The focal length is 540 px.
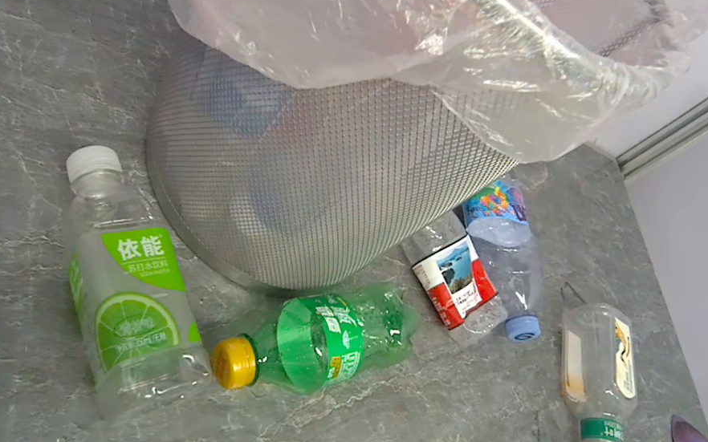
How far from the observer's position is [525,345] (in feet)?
1.89

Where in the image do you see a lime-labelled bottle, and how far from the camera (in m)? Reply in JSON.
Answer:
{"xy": [135, 294], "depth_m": 0.300}

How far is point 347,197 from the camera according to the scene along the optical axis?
0.32 meters

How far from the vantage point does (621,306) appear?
2.407 ft

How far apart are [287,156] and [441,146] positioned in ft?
0.28

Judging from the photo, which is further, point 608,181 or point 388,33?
point 608,181

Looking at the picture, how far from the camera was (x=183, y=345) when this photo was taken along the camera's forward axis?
30.3cm

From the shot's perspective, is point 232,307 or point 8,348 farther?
point 232,307

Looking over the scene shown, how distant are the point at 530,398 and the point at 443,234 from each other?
0.599 feet

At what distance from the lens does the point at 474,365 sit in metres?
0.52

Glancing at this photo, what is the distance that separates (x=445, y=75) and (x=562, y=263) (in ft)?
1.79

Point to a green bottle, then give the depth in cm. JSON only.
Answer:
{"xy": [323, 341], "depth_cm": 35.7}

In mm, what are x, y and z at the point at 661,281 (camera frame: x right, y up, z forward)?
(478, -91, 862)

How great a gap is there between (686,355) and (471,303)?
0.49 metres

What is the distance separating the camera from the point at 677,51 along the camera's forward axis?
11.59 inches

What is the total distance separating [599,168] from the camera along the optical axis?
89.4 centimetres

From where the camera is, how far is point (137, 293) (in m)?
0.30

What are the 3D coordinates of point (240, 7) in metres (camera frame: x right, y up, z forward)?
(-0.048, 0.084, 0.231)

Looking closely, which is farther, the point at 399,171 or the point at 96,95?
the point at 96,95
